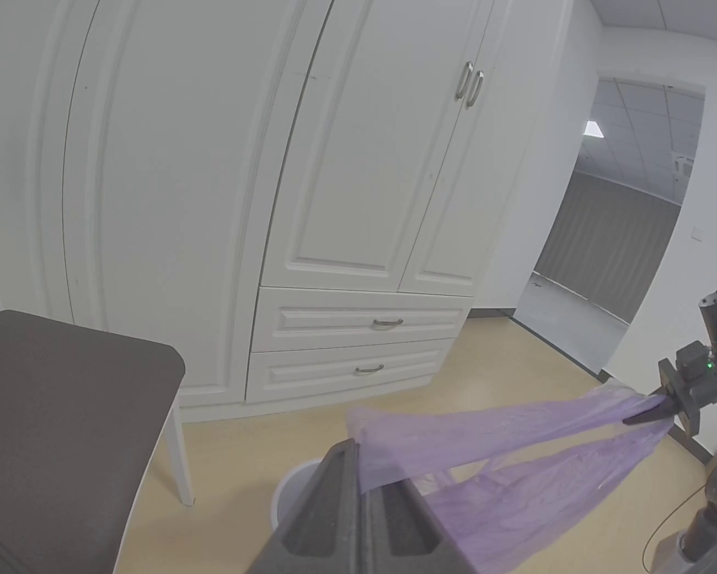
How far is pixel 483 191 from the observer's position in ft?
2.70

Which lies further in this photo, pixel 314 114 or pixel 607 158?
pixel 607 158

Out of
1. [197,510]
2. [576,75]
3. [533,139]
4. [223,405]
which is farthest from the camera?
[576,75]

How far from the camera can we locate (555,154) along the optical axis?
1.83 m

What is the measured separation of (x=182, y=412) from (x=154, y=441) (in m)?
0.52

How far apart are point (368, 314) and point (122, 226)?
2.069 ft

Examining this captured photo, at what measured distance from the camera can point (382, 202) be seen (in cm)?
67.3

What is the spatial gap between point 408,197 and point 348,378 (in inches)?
23.17

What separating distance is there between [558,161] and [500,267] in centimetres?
100.2

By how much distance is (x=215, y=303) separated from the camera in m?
0.58

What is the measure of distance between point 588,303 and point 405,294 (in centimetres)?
666.5

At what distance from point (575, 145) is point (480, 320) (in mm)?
1734

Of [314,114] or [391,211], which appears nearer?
[314,114]

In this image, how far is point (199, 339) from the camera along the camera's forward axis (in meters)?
0.60

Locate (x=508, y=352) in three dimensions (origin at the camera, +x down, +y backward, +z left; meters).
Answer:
(0.439, -1.763, -1.012)

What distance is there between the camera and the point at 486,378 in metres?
1.39

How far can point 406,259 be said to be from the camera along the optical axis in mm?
795

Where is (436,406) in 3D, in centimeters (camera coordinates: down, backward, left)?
(48.6, -108.6, -31.9)

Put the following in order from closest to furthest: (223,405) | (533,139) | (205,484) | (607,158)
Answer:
(205,484) → (223,405) → (533,139) → (607,158)

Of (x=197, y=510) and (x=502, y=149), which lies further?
(x=502, y=149)

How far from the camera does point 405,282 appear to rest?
83.5 centimetres

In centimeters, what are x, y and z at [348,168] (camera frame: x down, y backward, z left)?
(-25.6, -59.2, 2.1)

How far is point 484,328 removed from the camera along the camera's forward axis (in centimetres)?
205.1
